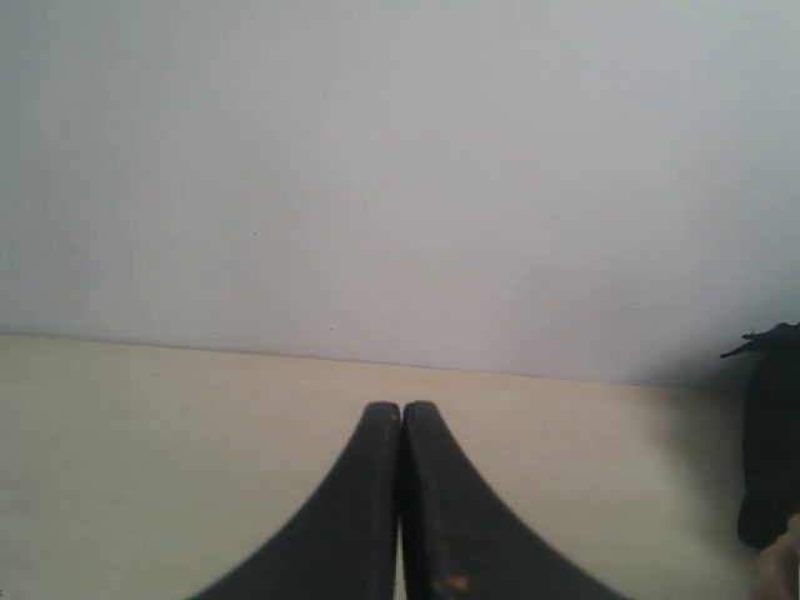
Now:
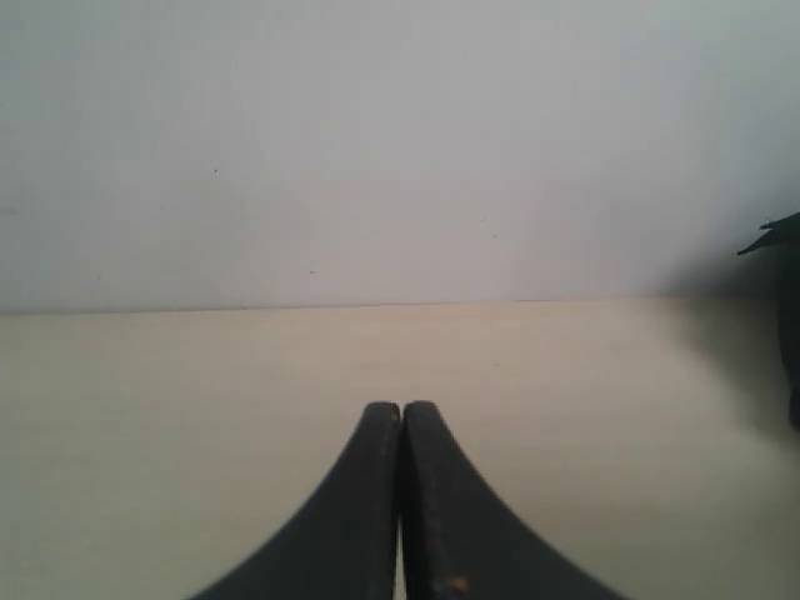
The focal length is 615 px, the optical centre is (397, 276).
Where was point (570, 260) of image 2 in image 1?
[564, 344]
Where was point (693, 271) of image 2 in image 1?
[677, 366]
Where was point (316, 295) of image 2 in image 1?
[330, 350]
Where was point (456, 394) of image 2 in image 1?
hidden
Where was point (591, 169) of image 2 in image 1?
[589, 267]
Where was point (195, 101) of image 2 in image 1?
[241, 176]
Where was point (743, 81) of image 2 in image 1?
[733, 206]
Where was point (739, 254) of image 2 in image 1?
[721, 356]
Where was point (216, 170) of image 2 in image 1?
[253, 235]
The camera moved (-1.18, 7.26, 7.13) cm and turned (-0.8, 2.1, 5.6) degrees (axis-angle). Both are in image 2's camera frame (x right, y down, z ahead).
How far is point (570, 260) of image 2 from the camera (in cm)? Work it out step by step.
Match in image 1: (564, 344)
Lens distortion: small
With the camera's turn undone = (564, 344) rotated by (0.8, -2.1, -5.6) degrees = (545, 319)
Shift in y = 319 - 260 = 59 px
Pixels from centre = 319 - 276 = 43 px
Depth = (focal length * move down - pixels from centre * move ahead) / shift = (615 * 7.26 - 43 * 7.13) / 59 = (4464.9 - 306.59) / 59 = 4158.31 / 59 = 70.5 cm
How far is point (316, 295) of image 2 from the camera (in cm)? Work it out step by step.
Match in image 1: (330, 350)
Lens distortion: small
With the camera's turn undone = (330, 350) rotated by (0.8, -2.1, -5.6) degrees = (314, 349)
Shift in y = 349 - 295 = 54 px
Pixels from centre = 349 - 276 = 73 px
Depth = (focal length * move down - pixels from centre * move ahead) / shift = (615 * 7.26 - 73 * 7.13) / 54 = (4464.9 - 520.49) / 54 = 3944.41 / 54 = 73.0 cm
